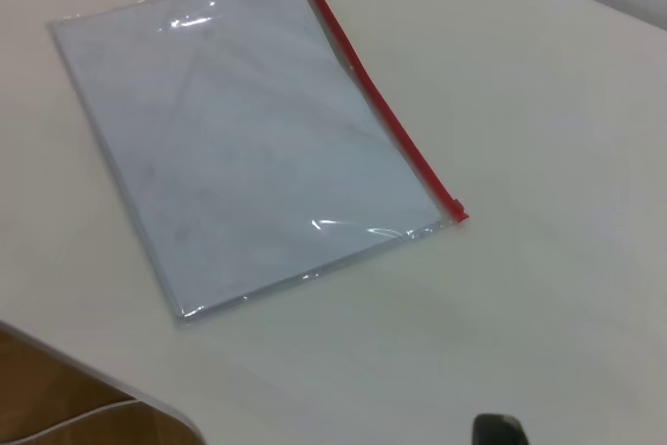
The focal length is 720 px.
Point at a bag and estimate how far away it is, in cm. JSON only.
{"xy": [250, 155], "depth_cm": 58.0}
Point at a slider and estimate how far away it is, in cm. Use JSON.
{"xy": [455, 208], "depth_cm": 58.0}
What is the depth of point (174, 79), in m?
0.610
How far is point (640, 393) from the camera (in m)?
0.520
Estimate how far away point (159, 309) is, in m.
0.503
